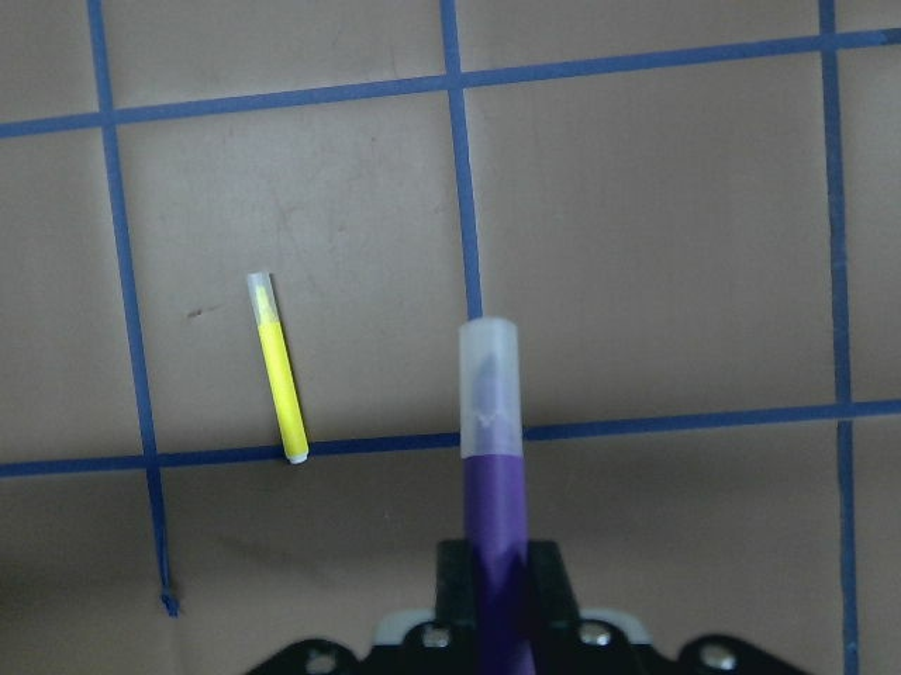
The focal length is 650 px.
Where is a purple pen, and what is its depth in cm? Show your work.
Pixel: (489, 355)
Opposite edges: (465, 498), (524, 495)
Apparent size = √((524 - 465)² + (498 - 495)²) = 59 px
Physical size ≈ 1.4 cm
Depth = focal length × physical size / apparent size = 650 × 1.4 / 59 = 15.4 cm
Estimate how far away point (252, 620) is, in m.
0.467
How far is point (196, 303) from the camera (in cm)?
45.0
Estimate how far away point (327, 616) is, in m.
0.464
